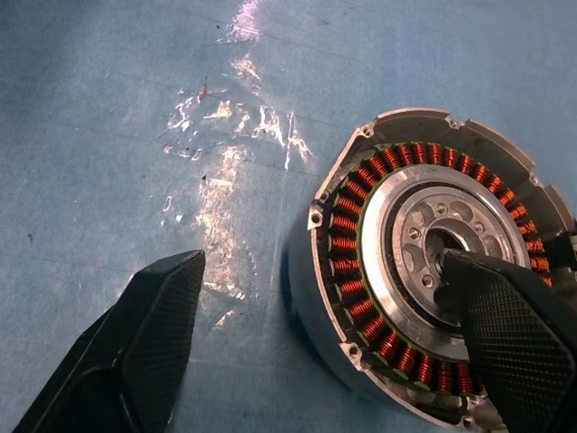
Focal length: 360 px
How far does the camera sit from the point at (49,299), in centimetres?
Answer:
9.8 cm from the camera.
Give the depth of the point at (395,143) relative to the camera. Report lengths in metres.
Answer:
About 0.122 m.
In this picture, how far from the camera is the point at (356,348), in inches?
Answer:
Depth: 3.6 in.
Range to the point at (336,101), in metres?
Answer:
0.152 m.
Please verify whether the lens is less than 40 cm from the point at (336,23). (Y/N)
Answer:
Y.
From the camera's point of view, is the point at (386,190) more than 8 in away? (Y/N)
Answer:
N.
